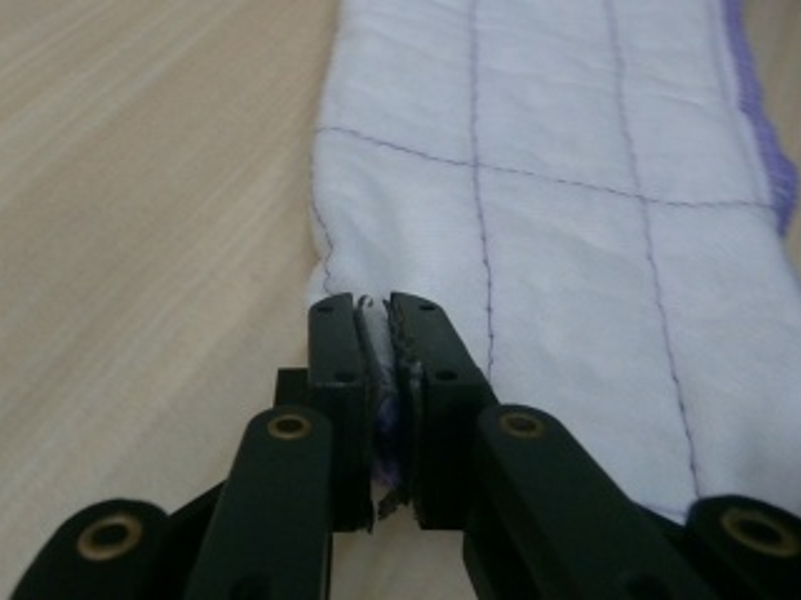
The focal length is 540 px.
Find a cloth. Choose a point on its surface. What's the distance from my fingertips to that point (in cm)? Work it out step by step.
Where the fingertips would meet: pixel (377, 331), depth ≈ 11.2 cm
Cloth: pixel (554, 173), depth ≈ 14.0 cm
Ahead = object depth − fingertip depth = 14.0 − 11.2 = 2.8 cm
Right of the fingertips ≈ 4.9 cm
Down from the fingertips ≈ -3.9 cm
Straight-line distance = √(ahead² + right² + down²) = √(2.8² + 4.9² + (-3.9)²) = 6.9 cm
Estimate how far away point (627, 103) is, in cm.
16.4
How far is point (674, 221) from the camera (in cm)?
13.3
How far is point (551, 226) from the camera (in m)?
0.127
